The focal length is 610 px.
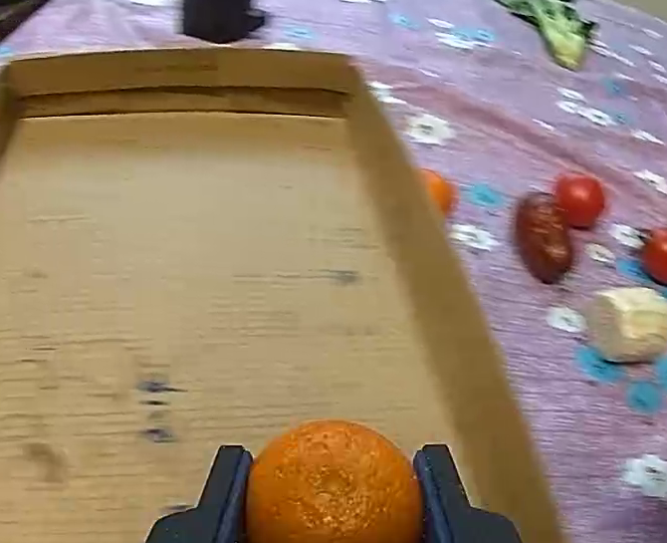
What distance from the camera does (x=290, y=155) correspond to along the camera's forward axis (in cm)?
32.4

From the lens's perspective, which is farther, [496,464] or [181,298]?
[181,298]

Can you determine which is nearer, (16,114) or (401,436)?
(401,436)

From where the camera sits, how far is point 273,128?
1.117ft

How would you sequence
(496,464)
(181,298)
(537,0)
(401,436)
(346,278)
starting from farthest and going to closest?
(537,0) > (346,278) > (181,298) > (401,436) > (496,464)

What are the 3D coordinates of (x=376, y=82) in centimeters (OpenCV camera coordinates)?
(2.9, -12.8, 40.2)

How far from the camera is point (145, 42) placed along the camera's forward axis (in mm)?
403

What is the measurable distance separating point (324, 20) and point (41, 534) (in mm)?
437

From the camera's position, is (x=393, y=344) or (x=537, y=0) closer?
(x=393, y=344)

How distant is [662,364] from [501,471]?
12.6 centimetres

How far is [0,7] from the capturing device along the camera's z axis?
1.128 metres

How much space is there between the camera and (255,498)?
0.103 metres

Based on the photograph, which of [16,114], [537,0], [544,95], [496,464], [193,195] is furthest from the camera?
[537,0]

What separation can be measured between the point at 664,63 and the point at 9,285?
0.676 meters

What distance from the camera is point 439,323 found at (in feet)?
0.780

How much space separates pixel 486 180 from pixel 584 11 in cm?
47.3

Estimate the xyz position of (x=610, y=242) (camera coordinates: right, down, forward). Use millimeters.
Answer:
(156, -18, 321)

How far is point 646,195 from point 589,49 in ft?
0.914

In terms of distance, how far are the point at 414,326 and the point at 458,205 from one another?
0.311 feet

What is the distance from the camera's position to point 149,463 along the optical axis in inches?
7.32

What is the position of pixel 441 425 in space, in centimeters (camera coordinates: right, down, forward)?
(4.0, 5.6, 21.7)

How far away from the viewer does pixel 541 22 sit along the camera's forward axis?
21.54 inches

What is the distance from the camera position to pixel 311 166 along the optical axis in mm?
319
